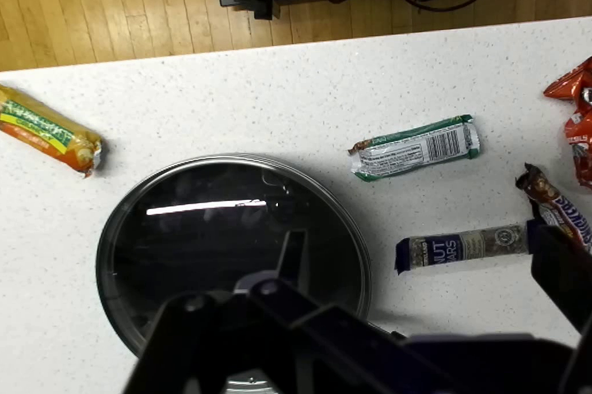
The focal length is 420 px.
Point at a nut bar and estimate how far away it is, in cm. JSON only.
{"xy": [465, 246], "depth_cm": 46.1}
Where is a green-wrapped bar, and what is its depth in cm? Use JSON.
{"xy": [416, 151], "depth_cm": 42.3}
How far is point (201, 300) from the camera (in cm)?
10.7
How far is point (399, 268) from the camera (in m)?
0.48
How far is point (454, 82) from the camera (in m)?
0.43
